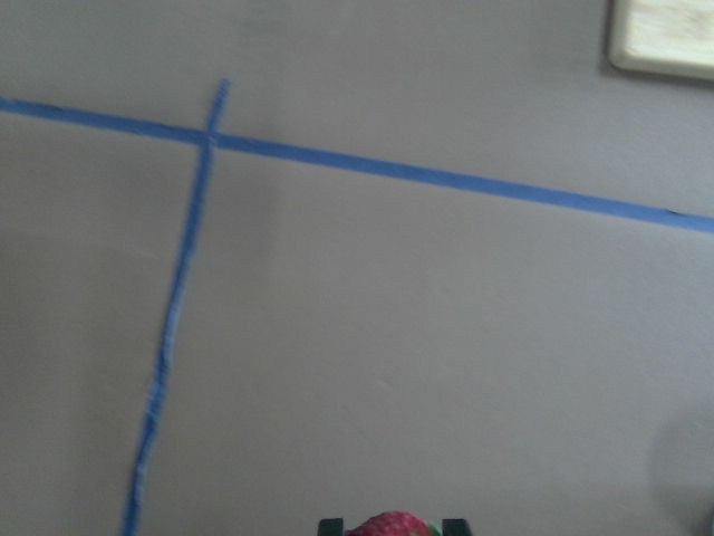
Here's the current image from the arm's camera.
> How far into the scene is the point at 553,372, counting from the camera?
The point at 553,372 has a depth from the camera of 33.0 cm.
> What depth would a depth sensor at the camera report for the point at 372,442?
The camera is separated from the point at 372,442 by 33.0 cm.
> In this picture, how far from the camera is the point at 132,188?
The estimated depth of the point at 132,188 from the camera is 33.3 cm.
